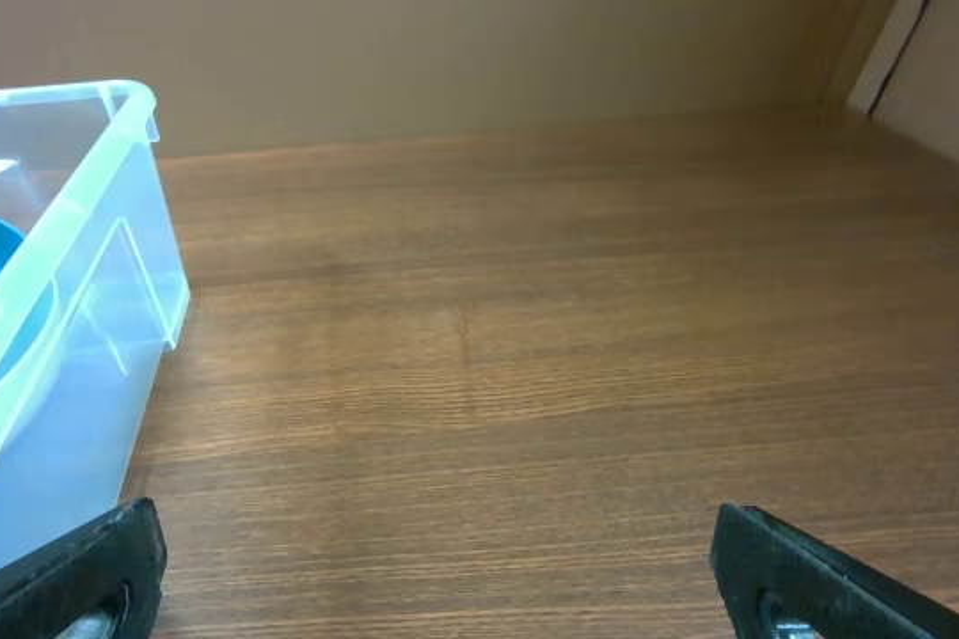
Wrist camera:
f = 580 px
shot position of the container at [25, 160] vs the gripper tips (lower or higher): Higher.
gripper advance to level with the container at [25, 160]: 28.2 centimeters.
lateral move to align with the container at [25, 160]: Left 26.2 centimeters.
